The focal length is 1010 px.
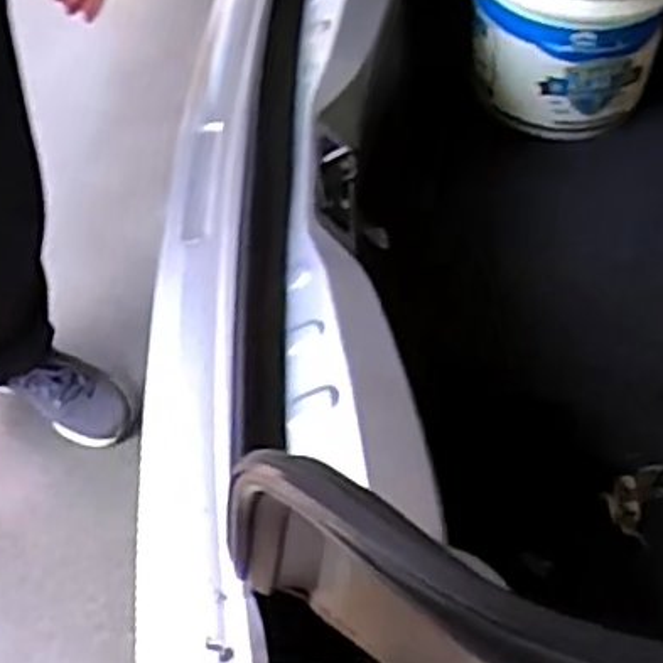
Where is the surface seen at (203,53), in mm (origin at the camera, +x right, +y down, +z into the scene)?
(-169, -367, 1338)

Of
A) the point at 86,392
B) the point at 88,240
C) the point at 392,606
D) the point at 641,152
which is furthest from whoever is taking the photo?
the point at 88,240

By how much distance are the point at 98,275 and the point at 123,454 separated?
1.735 feet

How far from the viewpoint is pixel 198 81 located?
135.7cm

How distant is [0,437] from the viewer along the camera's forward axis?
1544 millimetres

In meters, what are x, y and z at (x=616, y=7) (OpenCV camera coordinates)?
(0.279, -0.317, 0.972)

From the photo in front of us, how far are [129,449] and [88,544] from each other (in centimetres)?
14.6

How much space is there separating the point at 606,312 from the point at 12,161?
31.50 inches

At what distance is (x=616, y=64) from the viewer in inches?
41.20

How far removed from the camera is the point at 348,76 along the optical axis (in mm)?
911

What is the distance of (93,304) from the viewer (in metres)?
1.945

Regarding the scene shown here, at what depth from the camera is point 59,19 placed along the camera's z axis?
6.339 ft

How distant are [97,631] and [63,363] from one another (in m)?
0.399

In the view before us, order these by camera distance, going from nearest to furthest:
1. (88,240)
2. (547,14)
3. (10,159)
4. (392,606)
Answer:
(392,606) → (547,14) → (10,159) → (88,240)

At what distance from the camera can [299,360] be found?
71.6 centimetres

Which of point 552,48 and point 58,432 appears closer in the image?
point 552,48

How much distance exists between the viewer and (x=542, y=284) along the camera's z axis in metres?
0.888

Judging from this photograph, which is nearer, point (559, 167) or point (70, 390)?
point (559, 167)

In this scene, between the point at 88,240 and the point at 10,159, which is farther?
the point at 88,240

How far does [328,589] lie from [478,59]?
0.730 m

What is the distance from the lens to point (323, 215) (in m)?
0.818

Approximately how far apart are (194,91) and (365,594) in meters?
1.005

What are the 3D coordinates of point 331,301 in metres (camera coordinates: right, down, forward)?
(0.000, -0.022, 0.724)
